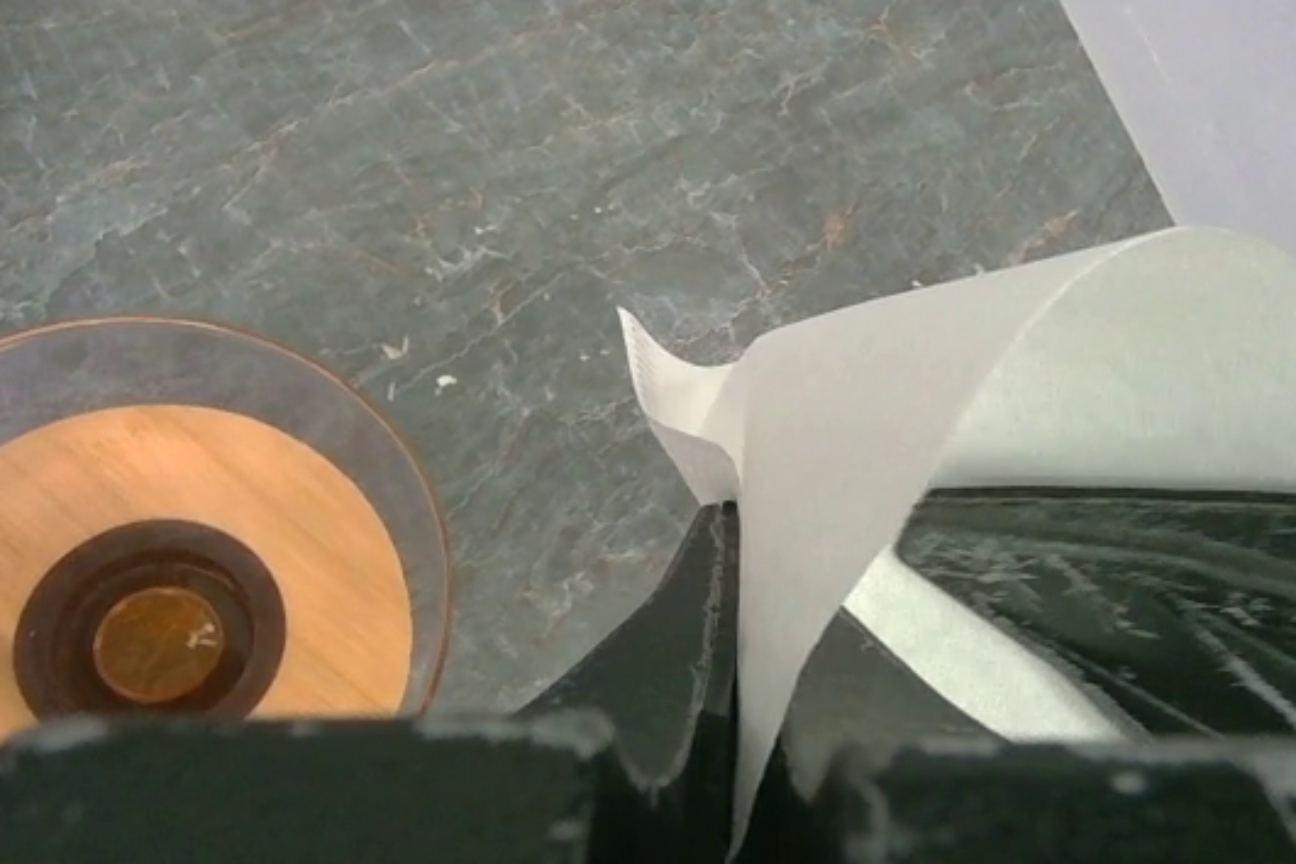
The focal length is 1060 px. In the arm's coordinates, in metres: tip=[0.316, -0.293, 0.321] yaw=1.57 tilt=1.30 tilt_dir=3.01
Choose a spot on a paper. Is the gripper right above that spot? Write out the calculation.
Paper: at (1072, 362)
Going straight down, the gripper lands at: (404, 723)
Gap right in the image ~ 0.025 m
Gap up in the image ~ 0.014 m
Image right, in the arm's axes = (cos(yaw), sin(yaw)) = (cos(1.57), sin(1.57)) = (0.001, 1.000)
Image up, in the arm's axes = (-sin(yaw), cos(yaw)) = (-1.000, 0.001)
Move = gap right * image right + gap up * image up = 0.025 * (0.001, 1.000) + 0.014 * (-1.000, 0.001) = (-0.014, 0.025) m
Goal = tip + move = (0.316, -0.293) + (-0.014, 0.025) = (0.302, -0.268) m
Distance to move = sqrt((-0.014)**2 + 0.025**2) = 0.029 m
Lined up (within 0.02 m)? 0.029 >= 0.02, so no
